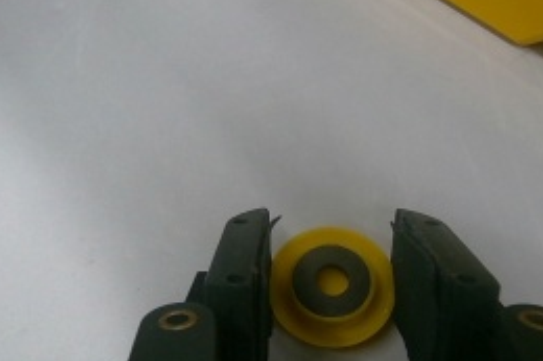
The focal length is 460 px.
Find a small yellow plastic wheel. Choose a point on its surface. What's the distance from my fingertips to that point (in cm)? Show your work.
Where the fingertips would meet: pixel (331, 264), depth: about 11.2 cm
Small yellow plastic wheel: pixel (331, 289), depth: about 9.3 cm
Ahead = object depth - fingertip depth = 9.3 - 11.2 = -1.9 cm
Right of the fingertips: about -0.2 cm
Down from the fingertips: about 0.4 cm
Distance = sqrt(ahead^2 + right^2 + down^2) = sqrt((-1.9)^2 + (-0.2)^2 + 0.4^2) = 2.0 cm
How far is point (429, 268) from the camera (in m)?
0.077
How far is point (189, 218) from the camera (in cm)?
11.9
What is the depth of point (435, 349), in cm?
7.3
